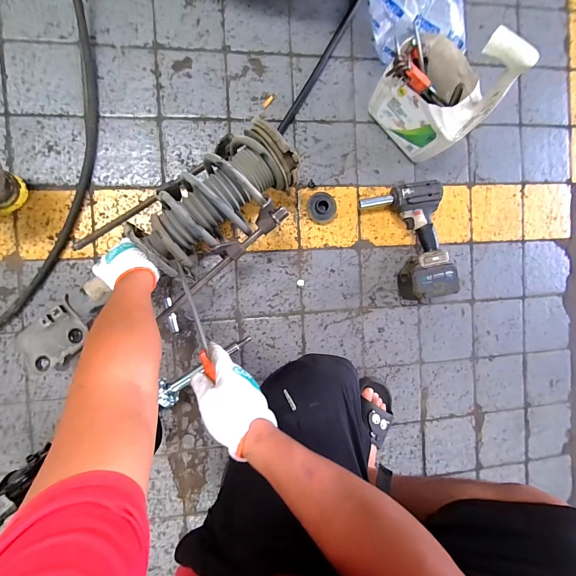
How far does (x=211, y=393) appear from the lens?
0.371 m

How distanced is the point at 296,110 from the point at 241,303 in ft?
1.589

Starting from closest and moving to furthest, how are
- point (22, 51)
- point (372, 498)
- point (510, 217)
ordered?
point (372, 498)
point (22, 51)
point (510, 217)

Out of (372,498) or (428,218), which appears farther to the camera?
(428,218)

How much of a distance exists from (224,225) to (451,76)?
60.5 centimetres

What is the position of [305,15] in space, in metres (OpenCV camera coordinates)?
(0.044, -0.667, 0.716)

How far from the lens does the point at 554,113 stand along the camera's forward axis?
83.0cm

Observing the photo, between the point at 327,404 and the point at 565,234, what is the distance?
2.937 feet

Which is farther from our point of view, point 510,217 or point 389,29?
point 510,217

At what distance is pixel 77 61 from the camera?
0.634m

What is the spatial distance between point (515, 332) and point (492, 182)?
1.357 ft

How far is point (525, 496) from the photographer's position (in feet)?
1.235

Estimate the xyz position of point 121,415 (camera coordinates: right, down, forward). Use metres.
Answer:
(-0.150, 0.114, 0.264)

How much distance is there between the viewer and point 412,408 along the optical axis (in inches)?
29.99

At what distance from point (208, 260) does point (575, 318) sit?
3.326ft

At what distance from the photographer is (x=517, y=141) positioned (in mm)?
809

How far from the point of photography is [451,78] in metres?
0.652

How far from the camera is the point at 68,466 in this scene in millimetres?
225

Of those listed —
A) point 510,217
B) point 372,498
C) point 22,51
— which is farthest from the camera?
point 510,217

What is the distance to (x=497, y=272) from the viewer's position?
79.6 cm

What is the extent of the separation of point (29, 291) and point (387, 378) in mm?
853

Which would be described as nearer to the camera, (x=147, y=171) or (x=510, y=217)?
(x=147, y=171)

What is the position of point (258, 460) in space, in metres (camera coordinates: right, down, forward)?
(-0.034, 0.194, 0.330)
